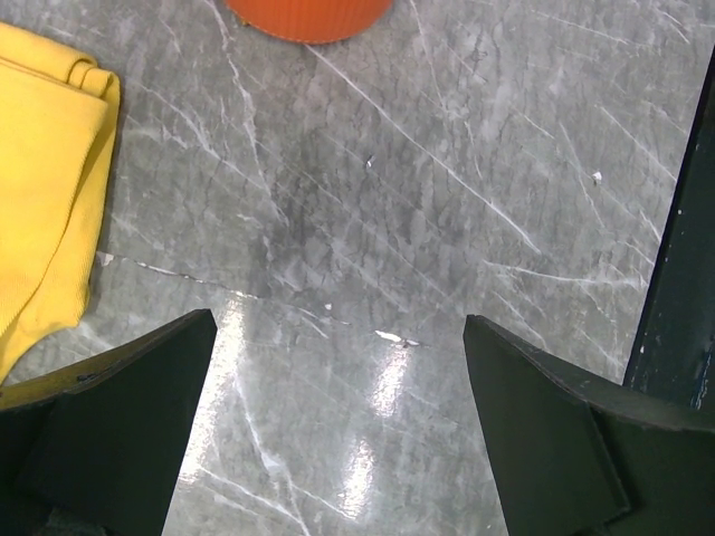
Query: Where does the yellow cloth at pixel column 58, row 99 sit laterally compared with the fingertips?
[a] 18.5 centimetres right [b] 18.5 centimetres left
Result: [b] 18.5 centimetres left
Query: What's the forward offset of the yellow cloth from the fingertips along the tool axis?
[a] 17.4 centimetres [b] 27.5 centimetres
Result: [a] 17.4 centimetres
